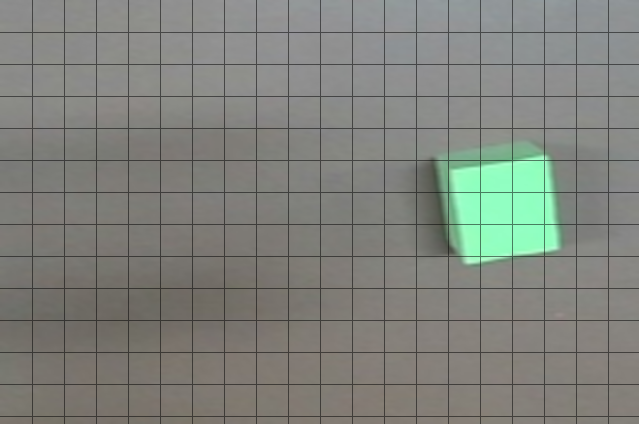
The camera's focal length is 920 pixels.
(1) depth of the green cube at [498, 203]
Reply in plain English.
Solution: The depth of the green cube at [498, 203] is 54.6 centimetres.
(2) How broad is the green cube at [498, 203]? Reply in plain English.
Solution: The green cube at [498, 203] is roughly 6.6 centimetres across.
